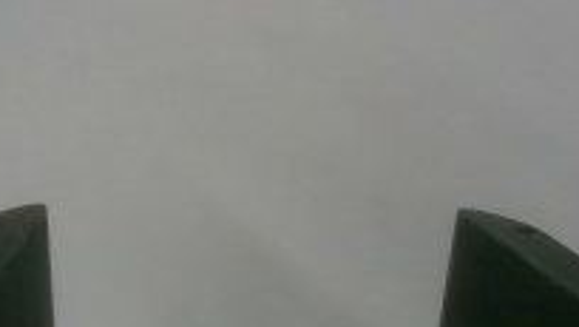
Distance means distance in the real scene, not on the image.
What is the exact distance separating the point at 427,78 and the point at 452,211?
5.1 centimetres

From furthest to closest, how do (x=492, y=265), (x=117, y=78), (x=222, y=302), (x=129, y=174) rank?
(x=117, y=78) > (x=129, y=174) > (x=222, y=302) > (x=492, y=265)

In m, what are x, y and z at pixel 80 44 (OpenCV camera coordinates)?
(-0.080, -0.046, 0.229)

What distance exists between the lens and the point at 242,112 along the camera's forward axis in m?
0.21

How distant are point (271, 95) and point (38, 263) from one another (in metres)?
0.14

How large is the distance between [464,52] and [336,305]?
0.10 meters

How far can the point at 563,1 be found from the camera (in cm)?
24.5

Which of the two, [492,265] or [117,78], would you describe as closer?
[492,265]

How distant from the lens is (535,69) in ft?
0.75

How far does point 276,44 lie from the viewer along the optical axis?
9.09 inches

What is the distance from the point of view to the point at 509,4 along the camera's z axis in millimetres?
243

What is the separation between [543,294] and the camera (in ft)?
0.27

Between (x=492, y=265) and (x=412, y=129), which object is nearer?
(x=492, y=265)

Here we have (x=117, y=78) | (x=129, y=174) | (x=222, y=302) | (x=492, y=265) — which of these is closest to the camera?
(x=492, y=265)

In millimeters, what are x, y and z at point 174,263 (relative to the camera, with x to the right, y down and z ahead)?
(-36, 30, 185)

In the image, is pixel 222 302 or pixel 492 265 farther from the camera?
pixel 222 302

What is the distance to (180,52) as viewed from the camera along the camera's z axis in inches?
8.96

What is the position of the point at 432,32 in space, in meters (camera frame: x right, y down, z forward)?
(0.050, -0.047, 0.236)

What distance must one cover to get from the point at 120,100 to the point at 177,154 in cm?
3.2

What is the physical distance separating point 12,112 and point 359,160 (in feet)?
0.40

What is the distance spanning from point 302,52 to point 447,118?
55 mm

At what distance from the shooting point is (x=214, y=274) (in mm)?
184

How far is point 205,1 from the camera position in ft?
0.79
